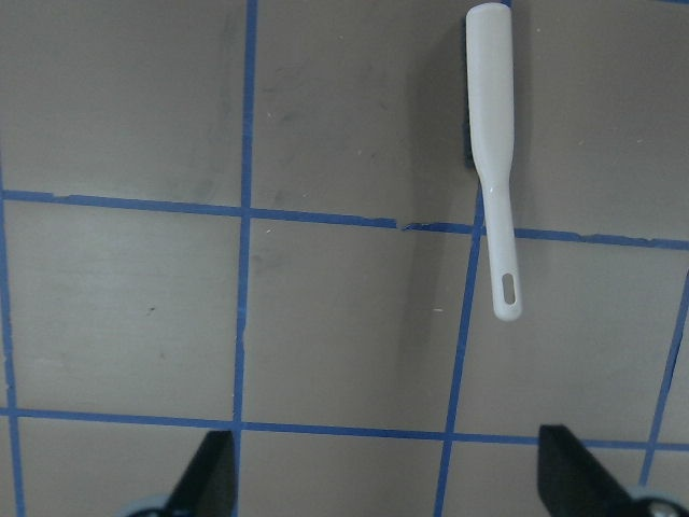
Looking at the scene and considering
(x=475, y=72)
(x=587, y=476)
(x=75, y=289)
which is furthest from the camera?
(x=75, y=289)

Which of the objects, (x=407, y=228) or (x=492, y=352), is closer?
(x=407, y=228)

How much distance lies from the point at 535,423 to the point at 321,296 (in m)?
0.288

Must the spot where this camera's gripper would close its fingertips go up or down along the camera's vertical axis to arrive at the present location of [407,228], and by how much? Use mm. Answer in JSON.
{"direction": "up", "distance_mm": 87}

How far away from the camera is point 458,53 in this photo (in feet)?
1.574

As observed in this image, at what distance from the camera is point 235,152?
0.493 metres

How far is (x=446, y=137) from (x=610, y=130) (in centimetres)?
16.7

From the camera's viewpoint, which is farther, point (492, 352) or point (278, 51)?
point (492, 352)

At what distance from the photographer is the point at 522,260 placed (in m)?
0.527

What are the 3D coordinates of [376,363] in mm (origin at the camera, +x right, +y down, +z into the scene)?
(28, 119, 547)

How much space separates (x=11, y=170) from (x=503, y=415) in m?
0.579

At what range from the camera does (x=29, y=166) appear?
0.489m

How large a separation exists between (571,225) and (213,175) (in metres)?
0.372

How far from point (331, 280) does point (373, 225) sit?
0.239 feet

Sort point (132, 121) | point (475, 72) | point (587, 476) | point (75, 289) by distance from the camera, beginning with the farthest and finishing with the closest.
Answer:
point (75, 289) > point (132, 121) > point (475, 72) > point (587, 476)

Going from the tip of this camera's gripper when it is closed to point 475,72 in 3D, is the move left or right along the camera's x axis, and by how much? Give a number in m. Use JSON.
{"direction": "right", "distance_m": 0.101}

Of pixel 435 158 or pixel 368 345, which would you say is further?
pixel 368 345

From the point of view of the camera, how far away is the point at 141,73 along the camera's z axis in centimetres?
47.4

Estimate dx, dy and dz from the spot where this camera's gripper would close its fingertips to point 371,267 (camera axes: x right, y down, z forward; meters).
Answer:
(0.011, -0.047, 0.364)

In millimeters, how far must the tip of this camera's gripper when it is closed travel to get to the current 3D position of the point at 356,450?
440

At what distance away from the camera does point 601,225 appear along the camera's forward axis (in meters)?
0.522

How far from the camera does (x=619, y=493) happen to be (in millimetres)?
112

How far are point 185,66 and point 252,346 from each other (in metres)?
0.290

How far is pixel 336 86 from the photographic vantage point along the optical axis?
1.585 feet

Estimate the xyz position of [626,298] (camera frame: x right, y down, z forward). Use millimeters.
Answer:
(299, 48, 540)

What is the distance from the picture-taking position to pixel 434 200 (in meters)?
0.511

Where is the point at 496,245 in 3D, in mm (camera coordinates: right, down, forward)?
(132, -9, 451)
